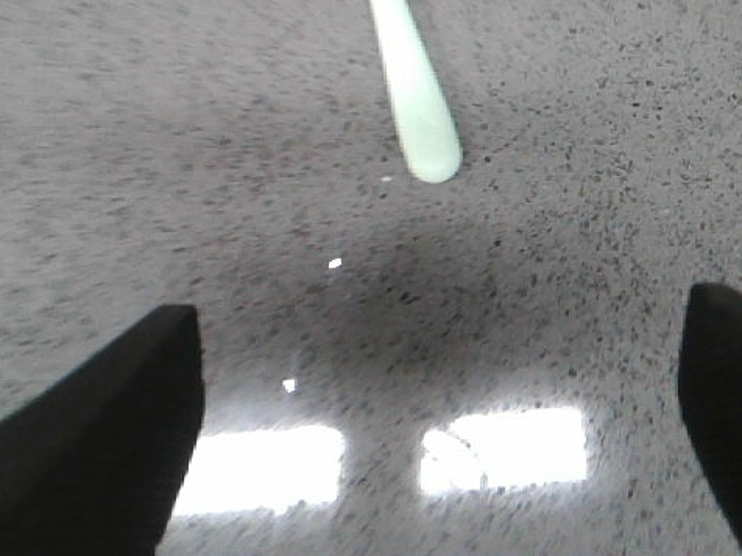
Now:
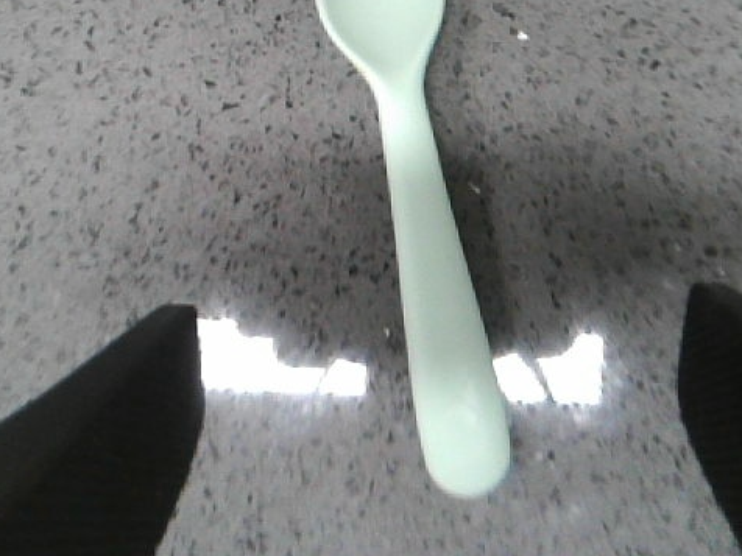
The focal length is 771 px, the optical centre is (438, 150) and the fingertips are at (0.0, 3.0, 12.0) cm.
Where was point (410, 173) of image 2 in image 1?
out of view
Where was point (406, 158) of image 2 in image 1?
out of view
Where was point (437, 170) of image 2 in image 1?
[403, 2]
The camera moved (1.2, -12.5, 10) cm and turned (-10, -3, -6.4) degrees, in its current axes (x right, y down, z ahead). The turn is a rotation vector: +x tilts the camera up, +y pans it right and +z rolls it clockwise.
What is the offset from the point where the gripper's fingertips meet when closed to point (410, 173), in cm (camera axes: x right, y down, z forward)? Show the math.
In image 1: out of view, so can't triangulate
Estimated depth ≈ 19.3 cm
Right of the camera = (x - centre x) · depth / focal length = (410 - 438) · 19.3 / 771 = -0.7 cm
Down from the camera = (y - centre y) · depth / focal length = (173 - 150) · 19.3 / 771 = 0.6 cm
Offset = (right, down, depth) - fingertips = (-0.7, 0.6, 19.3) - (0.0, 3.0, 12.0) = (-0.7, -2.4, 7.3) cm
Between the fingers? no
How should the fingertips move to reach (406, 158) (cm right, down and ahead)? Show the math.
In image 1: out of view, so can't triangulate
Estimated depth ≈ 19.4 cm
Right of the camera = (x - centre x) · depth / focal length = (406 - 438) · 19.4 / 771 = -0.8 cm
Down from the camera = (y - centre y) · depth / focal length = (158 - 150) · 19.4 / 771 = 0.2 cm
Offset = (right, down, depth) - fingertips = (-0.8, 0.2, 19.4) - (0.0, 3.0, 12.0) = (-0.8, -2.8, 7.4) cm
Between the fingers? no
